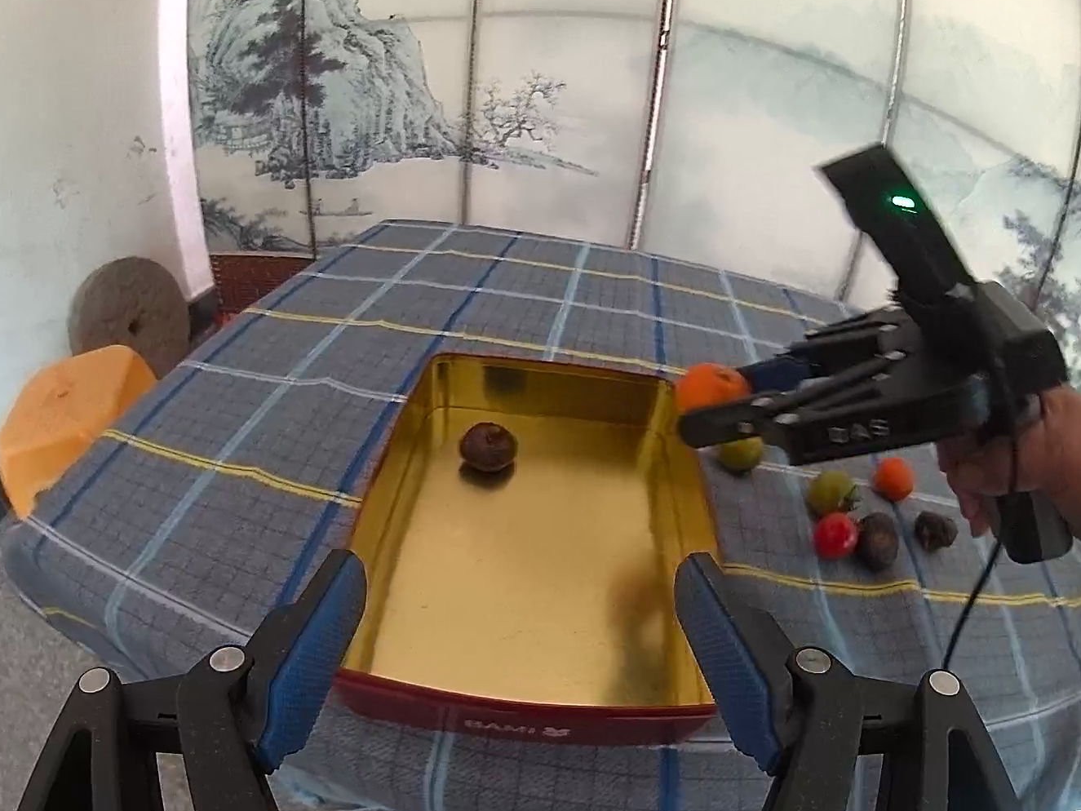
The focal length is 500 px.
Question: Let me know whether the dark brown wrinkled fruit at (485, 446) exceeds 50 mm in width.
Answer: No

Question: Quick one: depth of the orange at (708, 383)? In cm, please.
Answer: It's roughly 23.0 cm from the lens.

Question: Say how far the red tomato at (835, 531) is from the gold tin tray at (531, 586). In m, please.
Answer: Approximately 0.198 m.

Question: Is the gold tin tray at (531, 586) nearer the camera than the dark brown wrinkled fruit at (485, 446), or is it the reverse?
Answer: The gold tin tray.

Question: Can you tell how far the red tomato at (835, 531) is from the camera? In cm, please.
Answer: The depth is 27.2 cm.

